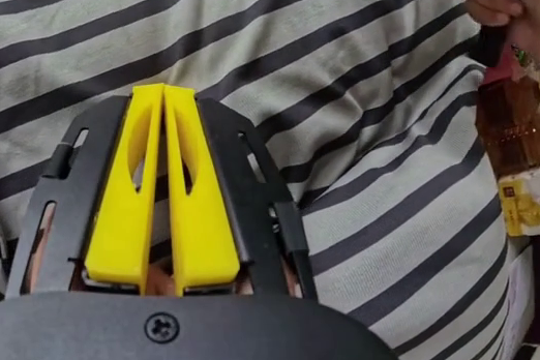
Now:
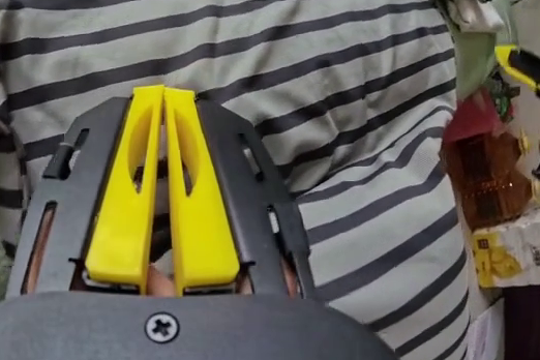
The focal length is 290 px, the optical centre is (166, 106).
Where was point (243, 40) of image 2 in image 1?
[236, 18]
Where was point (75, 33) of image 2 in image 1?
[32, 38]
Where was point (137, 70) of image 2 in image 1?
[113, 78]
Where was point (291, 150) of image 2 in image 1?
[309, 145]
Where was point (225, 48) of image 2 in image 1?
[213, 32]
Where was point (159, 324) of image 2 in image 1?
on the gripper
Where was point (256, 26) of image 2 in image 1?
out of view
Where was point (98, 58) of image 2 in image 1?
[63, 68]
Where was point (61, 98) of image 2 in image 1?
[27, 123]
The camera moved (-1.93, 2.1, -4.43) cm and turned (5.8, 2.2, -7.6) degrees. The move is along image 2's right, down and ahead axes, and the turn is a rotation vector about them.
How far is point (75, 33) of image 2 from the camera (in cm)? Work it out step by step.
In image 1: (32, 38)
Lens distortion: too large to triangulate
Depth by eye ≈ 23.3 cm
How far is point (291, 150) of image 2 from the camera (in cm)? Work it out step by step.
In image 1: (309, 145)
Lens distortion: too large to triangulate
Depth by eye ≈ 23.3 cm
